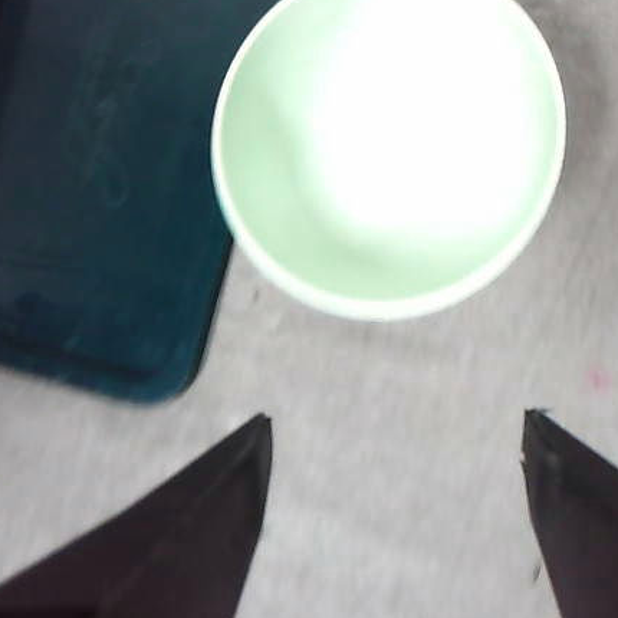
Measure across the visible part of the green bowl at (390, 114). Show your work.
Actual size ≈ 13.4 cm
Opposite edges: (213, 138), (564, 138)
Apparent size = 564 - 213 = 351 px
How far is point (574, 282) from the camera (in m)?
0.284
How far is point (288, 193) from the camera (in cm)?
29.3
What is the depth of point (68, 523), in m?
0.314
